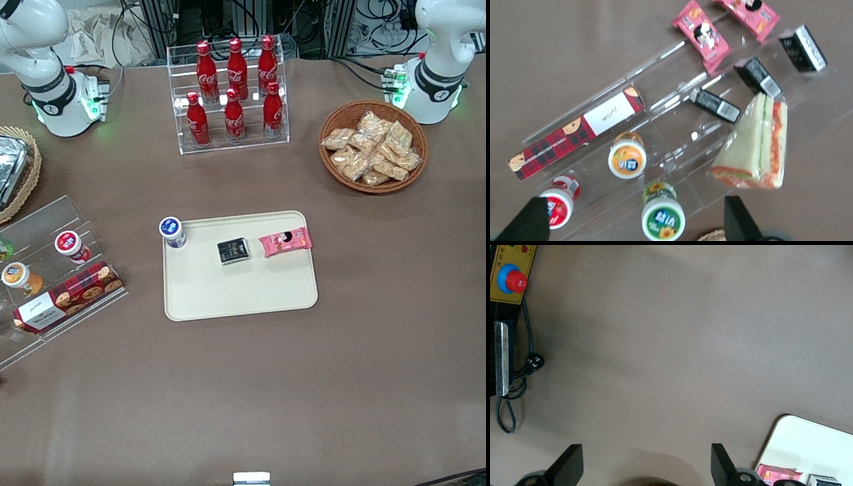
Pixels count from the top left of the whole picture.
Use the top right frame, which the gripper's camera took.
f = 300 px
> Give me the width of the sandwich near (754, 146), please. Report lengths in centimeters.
The sandwich near (754, 146): about 8.0 centimeters.
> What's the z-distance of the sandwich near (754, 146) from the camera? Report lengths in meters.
Estimated at 0.380 meters.
